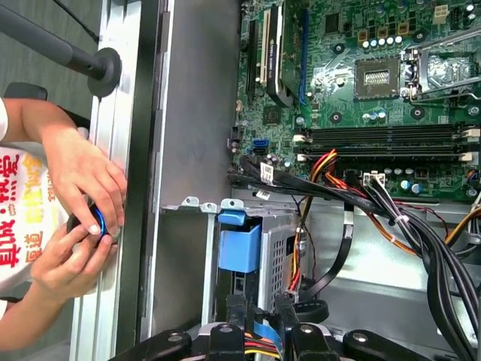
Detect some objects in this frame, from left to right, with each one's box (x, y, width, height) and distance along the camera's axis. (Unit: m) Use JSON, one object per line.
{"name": "metal computer case", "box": [71, 0, 376, 361], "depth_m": 0.260}
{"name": "blue plastic latch", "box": [218, 211, 28, 15], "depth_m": 0.200}
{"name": "blue plastic latch", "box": [219, 225, 42, 48], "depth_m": 0.201}
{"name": "black cable bundle", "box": [228, 156, 251, 205], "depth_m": 0.200}
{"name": "green expansion card", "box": [229, 0, 252, 202], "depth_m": 0.290}
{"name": "black RAM slot", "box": [246, 20, 13, 83], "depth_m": 0.355}
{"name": "black RAM slot", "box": [299, 144, 163, 17], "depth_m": 0.263}
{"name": "black RAM slot", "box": [309, 125, 151, 22], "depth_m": 0.306}

